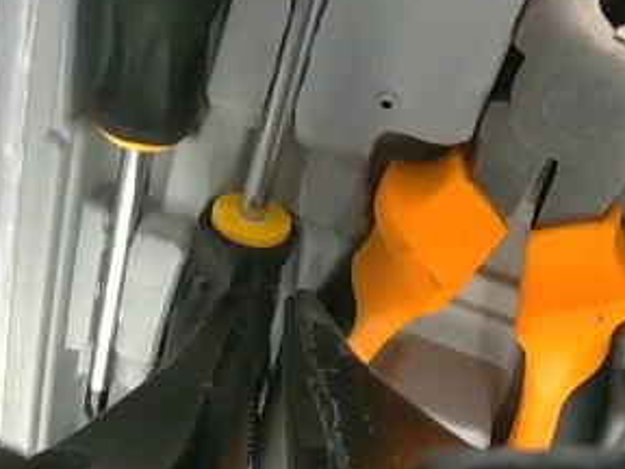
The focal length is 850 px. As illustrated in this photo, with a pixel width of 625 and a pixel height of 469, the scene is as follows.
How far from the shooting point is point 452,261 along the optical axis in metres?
0.134

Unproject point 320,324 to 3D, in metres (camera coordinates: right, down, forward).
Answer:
(0.001, 0.013, 0.124)

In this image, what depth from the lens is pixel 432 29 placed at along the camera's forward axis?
0.125 metres

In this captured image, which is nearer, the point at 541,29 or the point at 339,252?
the point at 541,29

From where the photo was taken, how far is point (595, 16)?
118 millimetres

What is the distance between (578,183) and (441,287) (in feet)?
0.085

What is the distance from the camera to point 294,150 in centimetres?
14.6

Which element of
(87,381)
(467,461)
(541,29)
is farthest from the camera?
(87,381)

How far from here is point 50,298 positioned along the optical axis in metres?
0.164

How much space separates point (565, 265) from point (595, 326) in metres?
0.012

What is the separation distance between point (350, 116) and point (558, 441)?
0.072m

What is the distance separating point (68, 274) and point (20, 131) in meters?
0.030

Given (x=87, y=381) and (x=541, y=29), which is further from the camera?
(x=87, y=381)

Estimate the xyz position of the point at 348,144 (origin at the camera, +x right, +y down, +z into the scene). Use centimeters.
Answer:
(0.6, -1.5, 13.7)

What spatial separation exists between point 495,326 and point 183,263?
0.060 meters

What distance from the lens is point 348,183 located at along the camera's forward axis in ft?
0.480

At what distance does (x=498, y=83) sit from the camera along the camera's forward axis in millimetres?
129

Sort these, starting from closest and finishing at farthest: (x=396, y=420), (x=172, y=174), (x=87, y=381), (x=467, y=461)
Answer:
(x=467, y=461), (x=396, y=420), (x=172, y=174), (x=87, y=381)

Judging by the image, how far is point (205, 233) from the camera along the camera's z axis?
0.491 feet

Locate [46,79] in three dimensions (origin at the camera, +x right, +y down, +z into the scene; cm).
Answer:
(-4.5, -2.6, 14.2)

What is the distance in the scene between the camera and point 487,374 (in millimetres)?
164

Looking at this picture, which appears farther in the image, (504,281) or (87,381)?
(87,381)
